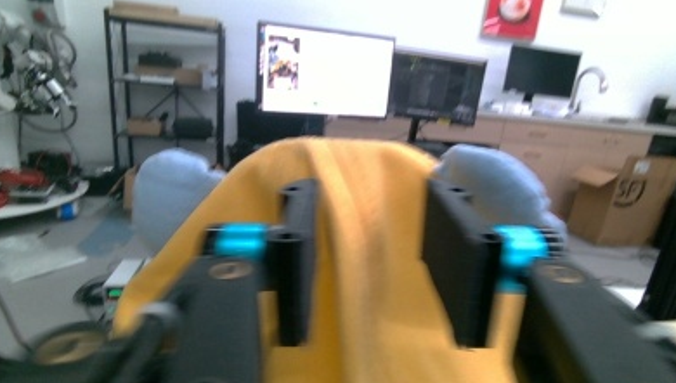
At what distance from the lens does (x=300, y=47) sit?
1582 millimetres

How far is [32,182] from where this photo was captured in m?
2.09

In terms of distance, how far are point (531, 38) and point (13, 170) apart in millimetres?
3764

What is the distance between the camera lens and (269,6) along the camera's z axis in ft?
9.12

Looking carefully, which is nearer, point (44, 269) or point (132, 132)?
point (44, 269)

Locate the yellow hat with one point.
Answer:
(366, 238)

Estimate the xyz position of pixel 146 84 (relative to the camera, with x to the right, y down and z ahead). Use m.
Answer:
(-1.465, -0.822, 2.838)

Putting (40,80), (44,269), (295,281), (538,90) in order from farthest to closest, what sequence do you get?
(538,90)
(40,80)
(44,269)
(295,281)

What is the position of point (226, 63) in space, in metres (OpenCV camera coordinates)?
(-0.852, -0.977, 2.843)

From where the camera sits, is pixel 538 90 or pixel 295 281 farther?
pixel 538 90

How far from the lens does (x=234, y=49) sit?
282.8 centimetres

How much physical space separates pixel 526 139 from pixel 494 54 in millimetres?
847

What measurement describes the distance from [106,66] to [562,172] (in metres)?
3.49

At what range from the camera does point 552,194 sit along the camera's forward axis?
2905mm

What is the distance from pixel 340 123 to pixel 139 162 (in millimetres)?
1609

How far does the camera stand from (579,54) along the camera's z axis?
9.858ft

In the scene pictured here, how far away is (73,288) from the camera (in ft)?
5.21

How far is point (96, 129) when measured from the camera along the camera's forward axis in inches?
108.22
